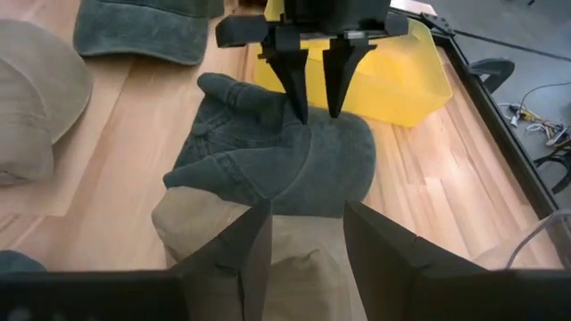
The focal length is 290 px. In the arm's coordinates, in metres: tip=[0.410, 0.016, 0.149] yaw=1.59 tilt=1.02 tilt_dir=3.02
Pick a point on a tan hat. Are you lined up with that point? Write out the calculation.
Tan hat: pixel (46, 83)
Going straight down, the gripper lands at: (251, 300)
Gap right in the image ≈ -0.211 m
Gap up in the image ≈ 0.169 m
Image right, in the arm's axes = (cos(yaw), sin(yaw)) = (cos(1.59), sin(1.59)) = (-0.019, 1.000)
Image up, in the arm's axes = (-sin(yaw), cos(yaw)) = (-1.000, -0.019)
Move = gap right × image right + gap up × image up = -0.211 × (-0.019, 1.000) + 0.169 × (-1.000, -0.019) = (-0.165, -0.214) m
Target = tip + move = (0.410, 0.016) + (-0.165, -0.214) = (0.245, -0.198) m
Length of the move = √((-0.165)² + (-0.214)²) = 0.270 m
Lined up (within 0.02 m)? 0.270 ≥ 0.02, so no
